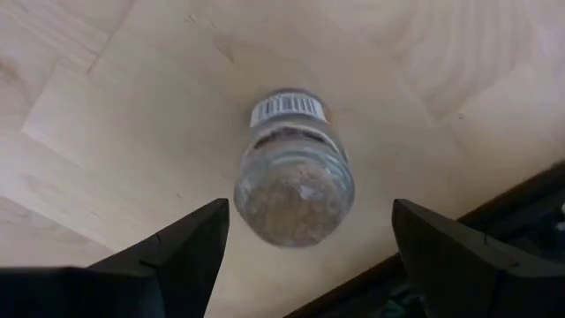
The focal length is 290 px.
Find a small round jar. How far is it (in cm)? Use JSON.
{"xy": [294, 180], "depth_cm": 8.0}
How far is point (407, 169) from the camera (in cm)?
14.4
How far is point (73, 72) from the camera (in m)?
0.117
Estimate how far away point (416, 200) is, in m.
0.155
